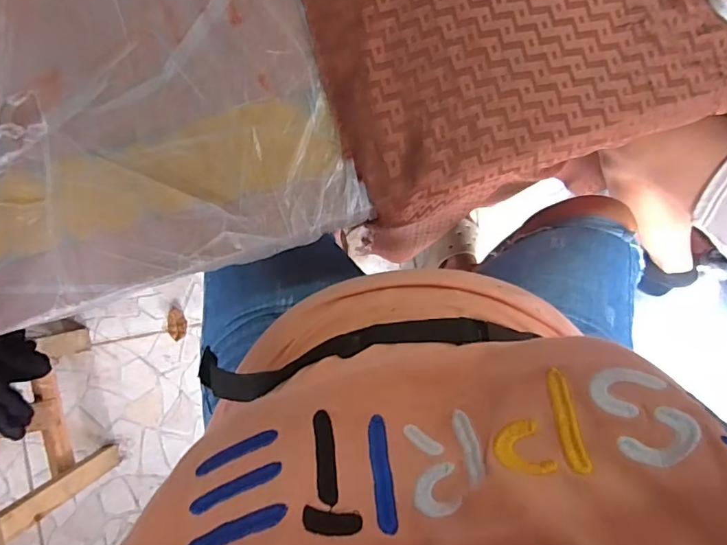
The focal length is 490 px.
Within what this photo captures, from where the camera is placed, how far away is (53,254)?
408 mm

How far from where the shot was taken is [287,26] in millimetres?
394

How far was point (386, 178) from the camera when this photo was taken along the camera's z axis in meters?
0.387

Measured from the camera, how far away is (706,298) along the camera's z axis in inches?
43.29

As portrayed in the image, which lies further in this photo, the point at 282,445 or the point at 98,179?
the point at 98,179

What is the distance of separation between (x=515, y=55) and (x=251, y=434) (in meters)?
0.349

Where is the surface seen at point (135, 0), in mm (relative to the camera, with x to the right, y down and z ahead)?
(-187, -224, 400)

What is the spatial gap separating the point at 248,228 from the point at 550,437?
0.284 m

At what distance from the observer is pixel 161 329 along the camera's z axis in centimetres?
106.2

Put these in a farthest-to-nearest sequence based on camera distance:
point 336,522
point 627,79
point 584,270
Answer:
point 584,270, point 627,79, point 336,522

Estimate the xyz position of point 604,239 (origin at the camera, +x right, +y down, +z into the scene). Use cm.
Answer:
(28.5, -4.0, 57.0)

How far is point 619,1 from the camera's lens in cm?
38.6

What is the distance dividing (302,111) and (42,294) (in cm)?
25.6

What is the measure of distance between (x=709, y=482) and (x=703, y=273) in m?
1.096

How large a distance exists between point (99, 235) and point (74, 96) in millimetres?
116

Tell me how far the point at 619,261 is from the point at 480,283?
0.285m

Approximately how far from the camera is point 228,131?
398mm

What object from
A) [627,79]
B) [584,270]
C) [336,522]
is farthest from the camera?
[584,270]

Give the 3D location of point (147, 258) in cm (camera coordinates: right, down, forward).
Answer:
(-17.2, -1.2, 40.2)

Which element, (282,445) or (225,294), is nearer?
(282,445)

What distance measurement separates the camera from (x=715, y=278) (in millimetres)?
1033

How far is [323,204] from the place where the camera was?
1.288ft

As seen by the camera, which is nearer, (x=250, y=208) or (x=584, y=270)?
(x=250, y=208)
